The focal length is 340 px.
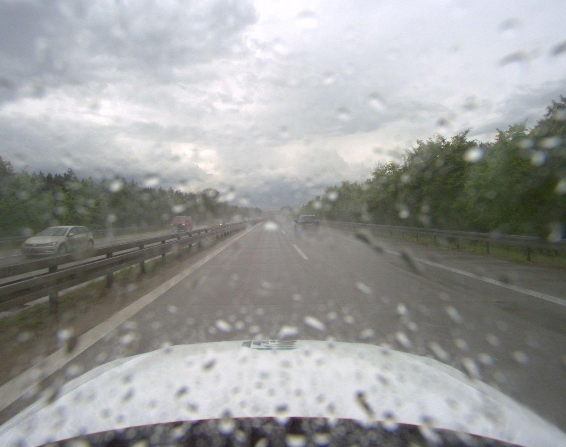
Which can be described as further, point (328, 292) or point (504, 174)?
point (504, 174)

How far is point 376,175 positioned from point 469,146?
10032 mm

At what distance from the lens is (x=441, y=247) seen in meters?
15.8

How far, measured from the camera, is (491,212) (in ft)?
58.7

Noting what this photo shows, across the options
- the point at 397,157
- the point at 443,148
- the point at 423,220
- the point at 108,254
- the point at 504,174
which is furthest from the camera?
the point at 397,157

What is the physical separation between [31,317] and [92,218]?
34970mm

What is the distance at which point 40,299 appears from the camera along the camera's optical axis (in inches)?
197

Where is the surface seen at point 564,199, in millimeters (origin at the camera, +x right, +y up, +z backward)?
(10100, 896, -12747)

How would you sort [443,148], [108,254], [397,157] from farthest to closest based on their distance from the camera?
[397,157], [443,148], [108,254]

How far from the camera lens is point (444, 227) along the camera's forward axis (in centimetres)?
2330

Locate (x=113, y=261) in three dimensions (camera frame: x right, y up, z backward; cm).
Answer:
(-363, -80, -700)

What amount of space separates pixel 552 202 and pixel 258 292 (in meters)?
13.4

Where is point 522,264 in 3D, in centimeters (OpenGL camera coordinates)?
(728, -121, -1080)

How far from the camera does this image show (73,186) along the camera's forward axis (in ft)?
108

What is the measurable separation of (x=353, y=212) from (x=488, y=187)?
28495mm

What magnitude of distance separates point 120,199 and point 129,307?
4002 cm

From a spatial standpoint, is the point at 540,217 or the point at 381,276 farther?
the point at 540,217

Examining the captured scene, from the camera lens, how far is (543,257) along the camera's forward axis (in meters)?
11.2

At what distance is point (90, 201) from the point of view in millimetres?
33247

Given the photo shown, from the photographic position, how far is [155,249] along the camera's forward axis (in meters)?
9.68

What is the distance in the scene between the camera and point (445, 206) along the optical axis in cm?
2132

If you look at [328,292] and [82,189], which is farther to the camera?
[82,189]

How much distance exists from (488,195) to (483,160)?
129 inches
